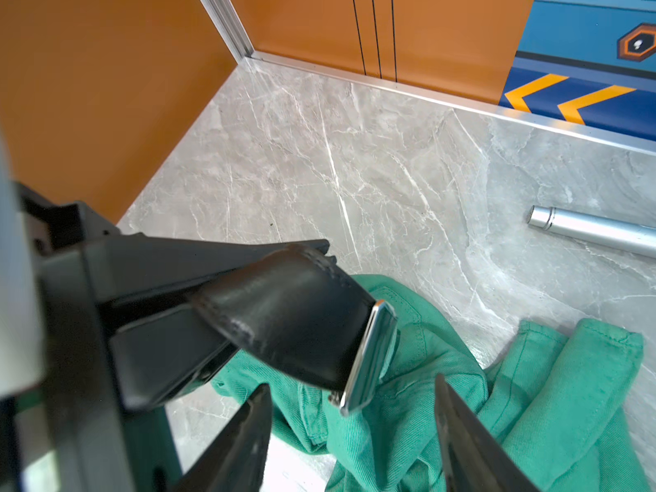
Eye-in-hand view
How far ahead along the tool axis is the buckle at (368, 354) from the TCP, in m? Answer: 0.008
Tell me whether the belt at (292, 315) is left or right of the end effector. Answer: left
